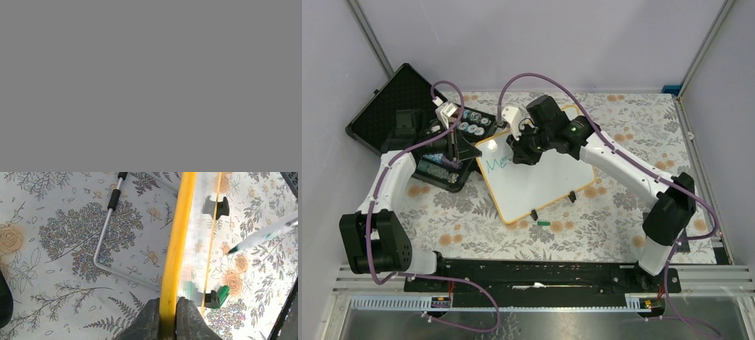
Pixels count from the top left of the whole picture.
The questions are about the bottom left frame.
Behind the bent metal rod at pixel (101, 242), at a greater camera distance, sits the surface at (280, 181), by 0.23 m.
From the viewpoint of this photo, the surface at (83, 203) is 0.37 m away.
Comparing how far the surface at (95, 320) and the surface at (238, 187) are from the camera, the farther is the surface at (238, 187).
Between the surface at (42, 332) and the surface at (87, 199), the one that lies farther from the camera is the surface at (87, 199).
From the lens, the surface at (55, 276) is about 0.33 m away.
